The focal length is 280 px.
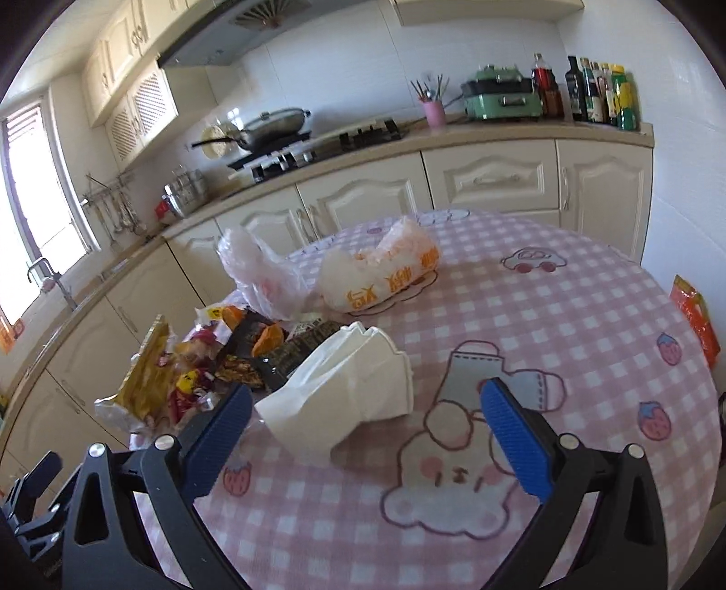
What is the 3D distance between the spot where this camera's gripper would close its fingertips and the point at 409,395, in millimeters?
45

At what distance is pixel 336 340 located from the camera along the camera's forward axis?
0.558 feet

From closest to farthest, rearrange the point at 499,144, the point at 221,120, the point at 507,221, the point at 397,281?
the point at 397,281, the point at 507,221, the point at 499,144, the point at 221,120

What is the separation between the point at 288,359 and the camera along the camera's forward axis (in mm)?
208

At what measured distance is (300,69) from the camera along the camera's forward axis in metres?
0.986

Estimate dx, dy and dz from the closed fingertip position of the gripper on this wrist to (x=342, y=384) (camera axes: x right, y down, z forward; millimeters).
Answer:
(-13, 5, 11)

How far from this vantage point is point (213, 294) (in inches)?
50.09

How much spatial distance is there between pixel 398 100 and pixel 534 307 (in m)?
1.245

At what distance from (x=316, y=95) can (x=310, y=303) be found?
1.285 m

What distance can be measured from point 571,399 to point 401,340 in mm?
136

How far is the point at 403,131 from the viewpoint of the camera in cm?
98.4

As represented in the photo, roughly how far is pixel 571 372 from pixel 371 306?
0.579 feet

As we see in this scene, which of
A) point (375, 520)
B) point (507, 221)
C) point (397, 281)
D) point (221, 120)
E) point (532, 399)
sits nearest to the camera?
point (375, 520)

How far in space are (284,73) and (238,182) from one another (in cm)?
70.7

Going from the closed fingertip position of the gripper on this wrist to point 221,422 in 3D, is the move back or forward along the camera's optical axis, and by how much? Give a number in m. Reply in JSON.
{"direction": "back", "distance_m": 0.045}

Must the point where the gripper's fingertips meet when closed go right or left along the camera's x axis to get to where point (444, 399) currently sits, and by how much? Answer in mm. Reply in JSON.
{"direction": "right", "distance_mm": 49}

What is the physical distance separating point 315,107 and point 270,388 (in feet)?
4.554

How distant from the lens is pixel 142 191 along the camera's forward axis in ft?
4.417

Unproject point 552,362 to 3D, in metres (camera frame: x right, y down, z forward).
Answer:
(0.126, 0.040, 0.155)

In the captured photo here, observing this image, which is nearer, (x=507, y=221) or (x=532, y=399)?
(x=532, y=399)

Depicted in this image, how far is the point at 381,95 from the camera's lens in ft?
3.366

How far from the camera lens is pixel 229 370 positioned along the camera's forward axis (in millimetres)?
219

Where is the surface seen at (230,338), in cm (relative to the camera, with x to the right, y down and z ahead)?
(-12.7, 3.2, 24.0)

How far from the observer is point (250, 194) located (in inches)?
34.38

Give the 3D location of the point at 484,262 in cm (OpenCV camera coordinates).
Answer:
(12.2, -4.3, 26.7)

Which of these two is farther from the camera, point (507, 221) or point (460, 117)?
point (460, 117)

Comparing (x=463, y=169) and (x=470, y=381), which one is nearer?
(x=470, y=381)
